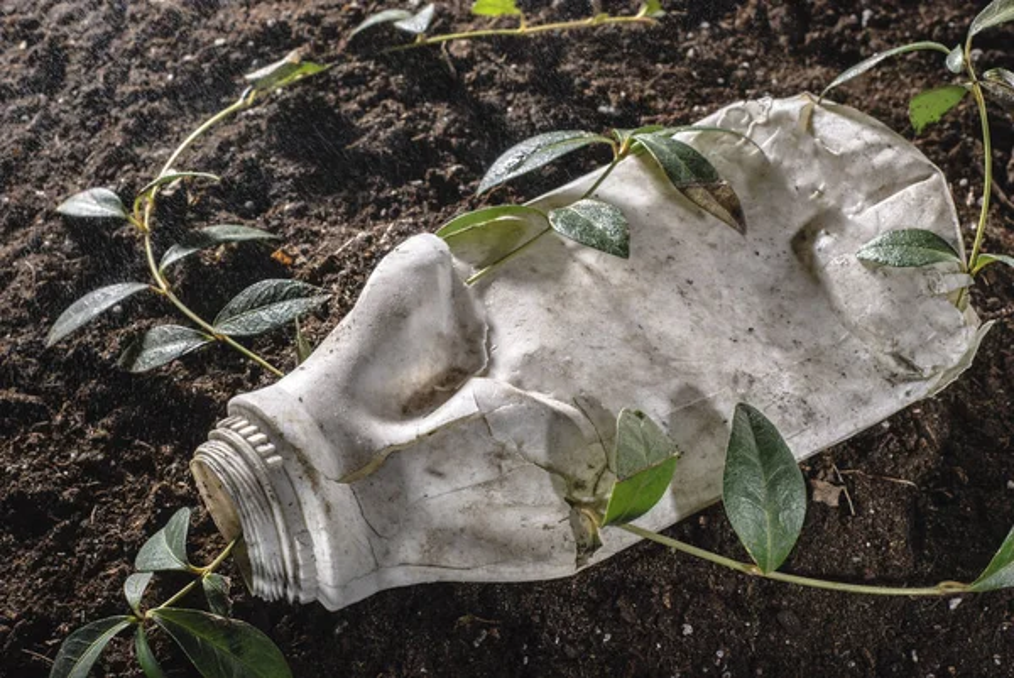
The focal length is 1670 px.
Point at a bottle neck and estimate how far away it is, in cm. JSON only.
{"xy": [256, 509], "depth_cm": 38.0}
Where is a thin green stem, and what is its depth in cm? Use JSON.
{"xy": [796, 579], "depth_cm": 40.2}
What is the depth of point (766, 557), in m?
0.38
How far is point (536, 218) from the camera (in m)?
0.42
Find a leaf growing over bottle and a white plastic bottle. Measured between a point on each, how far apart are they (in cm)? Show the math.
Leaf growing over bottle: pixel (763, 489), depth ≈ 38.0 cm
White plastic bottle: pixel (585, 347), depth ≈ 39.7 cm
Offset across the image ≈ 5.1 cm
Depth offset = 39.7 - 38.0 = 1.7 cm
Total distance = √(offset across the image² + depth offset²) = √(5.1² + 1.7²) = 5.4 cm
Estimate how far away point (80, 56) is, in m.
0.55
